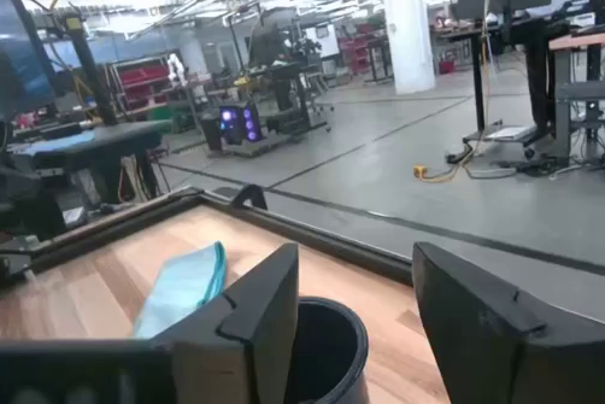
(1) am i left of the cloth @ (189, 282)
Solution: no
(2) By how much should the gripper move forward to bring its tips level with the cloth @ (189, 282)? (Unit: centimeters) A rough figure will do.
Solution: 32
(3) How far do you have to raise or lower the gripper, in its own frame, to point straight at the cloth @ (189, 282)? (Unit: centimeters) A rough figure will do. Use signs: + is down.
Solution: 22
